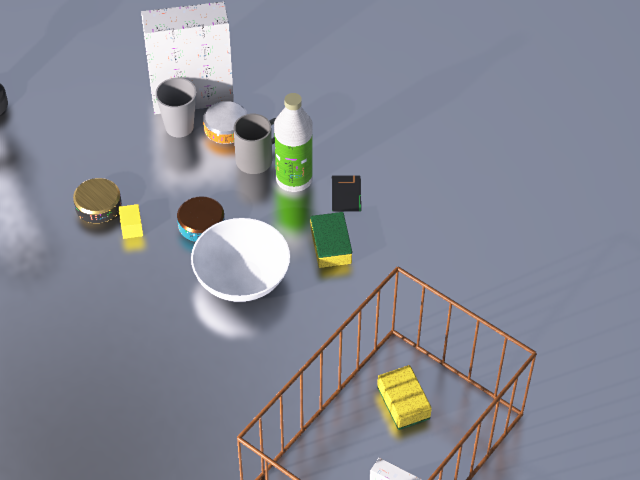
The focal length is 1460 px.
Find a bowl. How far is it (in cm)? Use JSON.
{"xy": [240, 259], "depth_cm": 260.5}
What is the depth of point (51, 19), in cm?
297.7
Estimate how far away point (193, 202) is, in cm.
264.4
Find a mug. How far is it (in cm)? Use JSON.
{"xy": [253, 143], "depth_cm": 266.2}
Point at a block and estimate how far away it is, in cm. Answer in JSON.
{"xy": [130, 221], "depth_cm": 261.6}
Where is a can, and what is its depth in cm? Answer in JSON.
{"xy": [198, 216], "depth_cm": 262.5}
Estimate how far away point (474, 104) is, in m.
2.840
